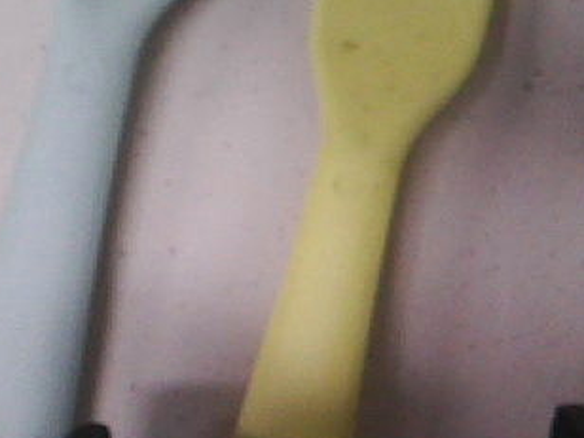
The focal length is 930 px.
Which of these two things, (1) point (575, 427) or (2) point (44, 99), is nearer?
(1) point (575, 427)

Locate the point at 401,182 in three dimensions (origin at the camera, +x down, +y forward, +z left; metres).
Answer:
(-0.005, 0.139, -0.016)

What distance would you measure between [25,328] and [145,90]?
3.7cm

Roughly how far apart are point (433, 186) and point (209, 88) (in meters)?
0.036

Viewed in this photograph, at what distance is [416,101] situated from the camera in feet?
0.432

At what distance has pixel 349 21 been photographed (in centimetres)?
13.3

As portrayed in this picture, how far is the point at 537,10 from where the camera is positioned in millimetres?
137

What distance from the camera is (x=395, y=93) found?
0.132m

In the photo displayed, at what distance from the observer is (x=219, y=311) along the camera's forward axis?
0.138 metres

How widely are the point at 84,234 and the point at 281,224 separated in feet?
0.093

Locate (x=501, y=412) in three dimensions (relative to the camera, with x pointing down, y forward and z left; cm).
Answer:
(2.9, 13.8, -3.1)

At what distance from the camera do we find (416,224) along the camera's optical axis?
0.139 m

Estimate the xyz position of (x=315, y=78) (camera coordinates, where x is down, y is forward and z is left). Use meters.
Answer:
(-0.021, 0.138, -0.004)

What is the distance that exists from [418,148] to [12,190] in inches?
2.34

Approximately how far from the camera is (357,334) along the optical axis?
5.09 inches

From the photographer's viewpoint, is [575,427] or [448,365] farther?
[448,365]

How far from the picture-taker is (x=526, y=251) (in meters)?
0.139

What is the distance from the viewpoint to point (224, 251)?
0.453 feet

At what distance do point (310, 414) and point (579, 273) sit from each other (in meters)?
0.046
